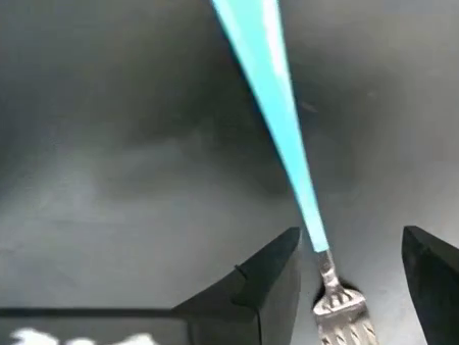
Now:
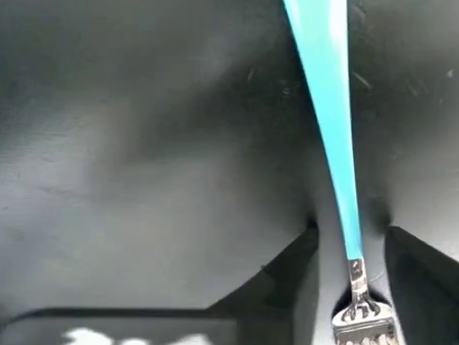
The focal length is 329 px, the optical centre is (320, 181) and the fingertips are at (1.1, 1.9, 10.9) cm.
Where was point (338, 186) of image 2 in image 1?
[298, 191]
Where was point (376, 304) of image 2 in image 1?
[349, 292]
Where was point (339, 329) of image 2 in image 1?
[319, 317]
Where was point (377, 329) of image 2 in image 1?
[353, 313]
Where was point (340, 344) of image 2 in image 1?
[322, 330]
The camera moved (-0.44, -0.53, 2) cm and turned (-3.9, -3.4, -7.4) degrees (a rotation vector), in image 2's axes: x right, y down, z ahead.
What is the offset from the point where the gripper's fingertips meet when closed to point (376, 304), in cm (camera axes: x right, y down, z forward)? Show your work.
Match in image 1: (349, 292)
Lens distortion: small
Corrected for the turn = (349, 292) rotated by (3.9, 3.4, 7.4) degrees = (355, 272)
Parallax in y = 272 − 304 = -32 px
Pixels from centre = 272 − 181 = 91 px
Depth = (focal length × move down − pixels from centre × move ahead) / parallax = (329 × (-0.53) − 91 × 2) / (-32) = (-174.37 − 182) / (-32) = -356.37 / (-32) = 11.1 cm
Right of the camera = (x − centre x) × depth / focal length = (376 − 320) × 11.1 / 329 = 1.9 cm
Down from the camera = (y − centre y) × depth / focal length = (304 − 181) × 11.1 / 329 = 4.1 cm
Offset = (right, down, depth) − fingertips = (1.9, 4.1, 11.1) − (1.1, 1.9, 10.9) = (0.8, 2.2, 0.2) cm
Between the fingers? no
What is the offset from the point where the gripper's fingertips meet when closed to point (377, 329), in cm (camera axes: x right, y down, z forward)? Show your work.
Match in image 1: (353, 313)
Lens distortion: small
Corrected for the turn = (353, 313) rotated by (3.9, 3.4, 7.4) degrees = (356, 293)
Parallax in y = 293 − 329 = -36 px
Pixels from centre = 293 − 181 = 112 px
Depth = (focal length × move down − pixels from centre × move ahead) / parallax = (329 × (-0.53) − 112 × 2) / (-36) = (-174.37 − 224) / (-36) = -398.37 / (-36) = 11.1 cm
Right of the camera = (x − centre x) × depth / focal length = (377 − 320) × 11.1 / 329 = 1.9 cm
Down from the camera = (y − centre y) × depth / focal length = (329 − 181) × 11.1 / 329 = 5.0 cm
Offset = (right, down, depth) − fingertips = (1.9, 5.0, 11.1) − (1.1, 1.9, 10.9) = (0.8, 3.1, 0.2) cm
Between the fingers? no
